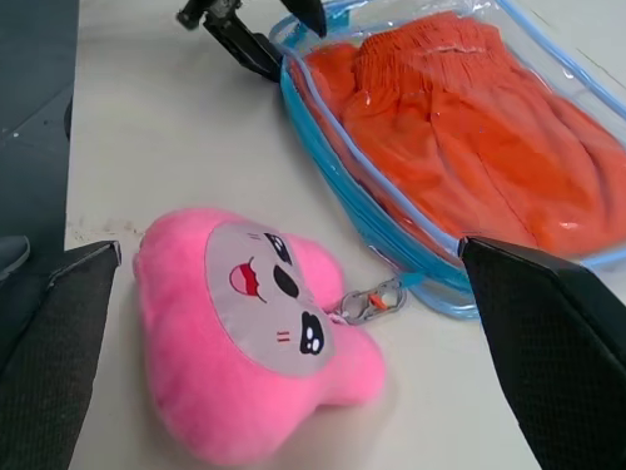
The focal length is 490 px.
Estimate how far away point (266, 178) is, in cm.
27.0
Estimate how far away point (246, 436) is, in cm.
14.7
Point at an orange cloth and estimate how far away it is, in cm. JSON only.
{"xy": [495, 156], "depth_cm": 25.3}
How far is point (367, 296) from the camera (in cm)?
22.1
